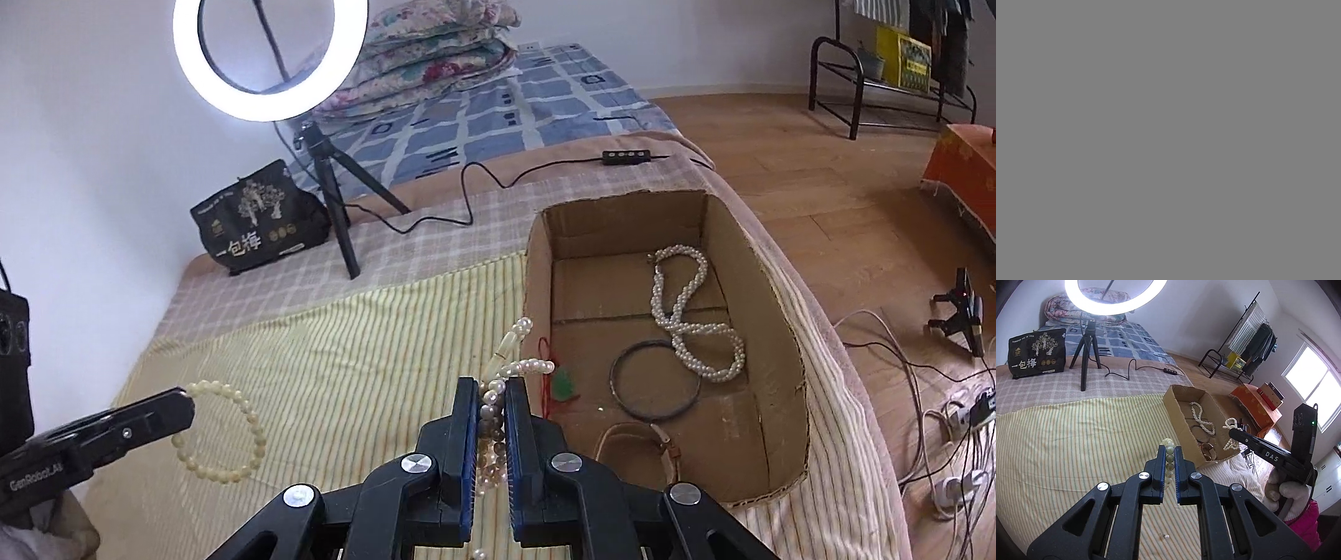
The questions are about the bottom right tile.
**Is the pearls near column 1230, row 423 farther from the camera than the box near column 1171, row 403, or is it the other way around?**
The box is further.

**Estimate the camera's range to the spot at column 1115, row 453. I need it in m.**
I'd estimate 0.254 m.

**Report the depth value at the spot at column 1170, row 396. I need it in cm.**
Somewhere near 38.6 cm.

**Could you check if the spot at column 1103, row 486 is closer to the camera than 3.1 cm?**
Nope

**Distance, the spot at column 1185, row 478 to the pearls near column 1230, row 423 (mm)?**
They're about 196 mm apart.

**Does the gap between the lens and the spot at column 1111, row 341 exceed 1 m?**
Nope

